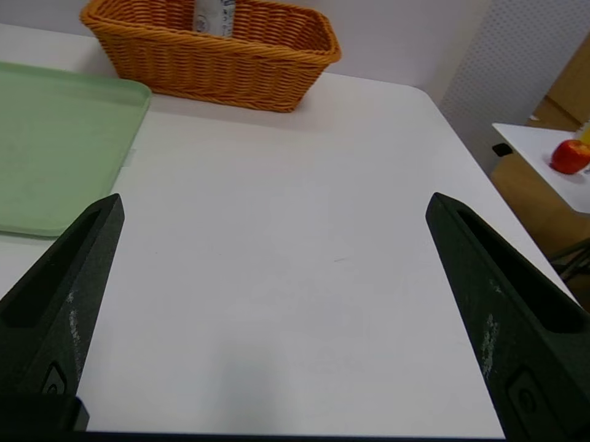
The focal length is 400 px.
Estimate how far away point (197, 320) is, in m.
0.262
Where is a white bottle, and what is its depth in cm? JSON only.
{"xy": [212, 22], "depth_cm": 47.5}
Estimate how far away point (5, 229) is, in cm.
29.1
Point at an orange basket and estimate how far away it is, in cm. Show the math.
Pixel: (256, 69)
Edges: (89, 28), (328, 65)
Span in pixels = sqrt((328 - 89)^2 + (65 - 28)^2) = 242 px
True span ≈ 25.5 cm
Depth = focal length * true span / span in pixels = 400 * 25.5 / 242 = 42.1 cm
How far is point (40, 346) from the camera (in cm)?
7.3
